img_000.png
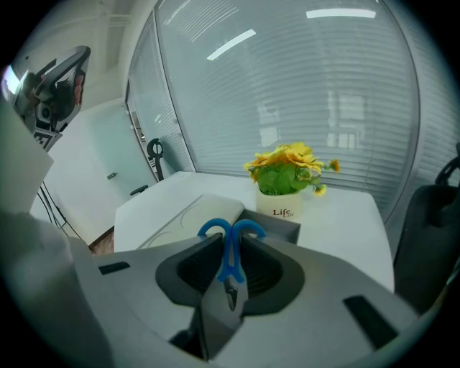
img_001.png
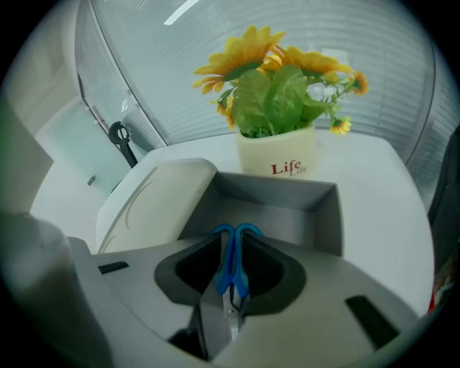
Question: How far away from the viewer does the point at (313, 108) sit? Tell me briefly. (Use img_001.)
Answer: Depth: 68 millimeters.

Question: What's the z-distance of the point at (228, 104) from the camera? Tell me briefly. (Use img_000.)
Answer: Roughly 387 millimeters.

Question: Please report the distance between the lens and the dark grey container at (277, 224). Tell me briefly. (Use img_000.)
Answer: Looks like 196 millimeters.

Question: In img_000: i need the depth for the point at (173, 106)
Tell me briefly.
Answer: Estimated at 545 millimeters.

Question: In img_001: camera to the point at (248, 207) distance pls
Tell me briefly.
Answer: 142 millimeters.

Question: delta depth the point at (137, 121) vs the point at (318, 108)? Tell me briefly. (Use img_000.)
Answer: Roughly 1300 millimeters farther from the camera.

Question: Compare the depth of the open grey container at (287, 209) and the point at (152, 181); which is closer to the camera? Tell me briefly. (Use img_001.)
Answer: Looks like the open grey container at (287, 209).

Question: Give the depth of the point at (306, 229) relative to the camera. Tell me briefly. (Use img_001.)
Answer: Roughly 102 millimeters from the viewpoint.

